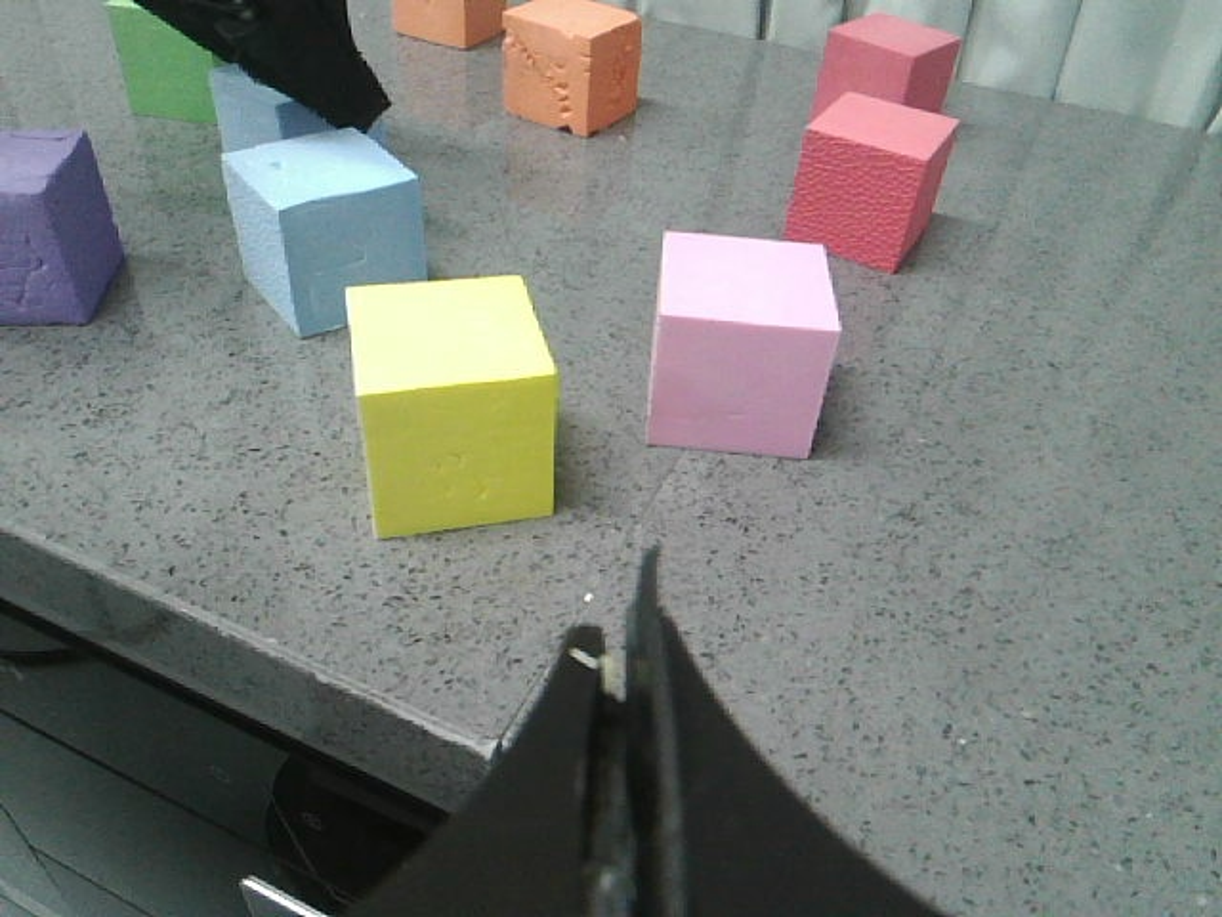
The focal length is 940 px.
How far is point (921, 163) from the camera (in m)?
0.436
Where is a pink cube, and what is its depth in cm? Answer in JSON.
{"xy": [749, 319], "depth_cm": 32.1}
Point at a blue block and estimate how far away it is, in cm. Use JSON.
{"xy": [329, 211], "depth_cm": 37.2}
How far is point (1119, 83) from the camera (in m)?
0.667
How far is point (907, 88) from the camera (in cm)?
56.1
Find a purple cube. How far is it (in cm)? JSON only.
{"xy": [62, 249], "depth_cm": 37.5}
